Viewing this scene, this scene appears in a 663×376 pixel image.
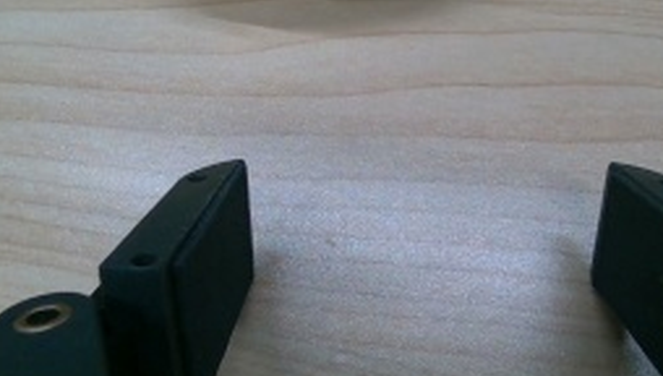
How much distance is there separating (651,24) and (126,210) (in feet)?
0.413

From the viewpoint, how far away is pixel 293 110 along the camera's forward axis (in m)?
0.125

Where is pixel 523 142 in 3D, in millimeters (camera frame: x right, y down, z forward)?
(41, -10, 117)

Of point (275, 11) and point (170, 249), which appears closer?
point (170, 249)

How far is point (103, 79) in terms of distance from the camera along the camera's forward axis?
0.433ft

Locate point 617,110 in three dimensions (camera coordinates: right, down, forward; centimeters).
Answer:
(6.3, -1.7, 12.0)

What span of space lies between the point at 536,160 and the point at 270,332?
6.3 cm

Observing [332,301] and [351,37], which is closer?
[332,301]

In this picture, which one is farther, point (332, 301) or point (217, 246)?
point (332, 301)

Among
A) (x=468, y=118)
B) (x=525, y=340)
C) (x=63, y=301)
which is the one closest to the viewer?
(x=63, y=301)

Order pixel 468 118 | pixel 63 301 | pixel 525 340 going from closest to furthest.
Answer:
pixel 63 301, pixel 525 340, pixel 468 118

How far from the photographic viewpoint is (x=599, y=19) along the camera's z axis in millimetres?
132

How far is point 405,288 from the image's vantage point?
0.105 meters

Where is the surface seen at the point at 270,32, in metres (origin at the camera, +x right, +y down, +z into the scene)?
(-0.014, -0.037, 0.136)

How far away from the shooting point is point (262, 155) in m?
0.120

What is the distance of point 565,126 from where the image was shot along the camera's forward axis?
0.119 m

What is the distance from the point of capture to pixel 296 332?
10.3cm

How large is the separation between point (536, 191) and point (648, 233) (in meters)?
0.037

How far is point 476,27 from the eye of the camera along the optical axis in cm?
13.3

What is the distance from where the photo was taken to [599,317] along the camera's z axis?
0.100m

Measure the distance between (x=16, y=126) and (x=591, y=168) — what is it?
123 millimetres

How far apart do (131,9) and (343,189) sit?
0.072 meters

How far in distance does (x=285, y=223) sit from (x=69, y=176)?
0.153ft
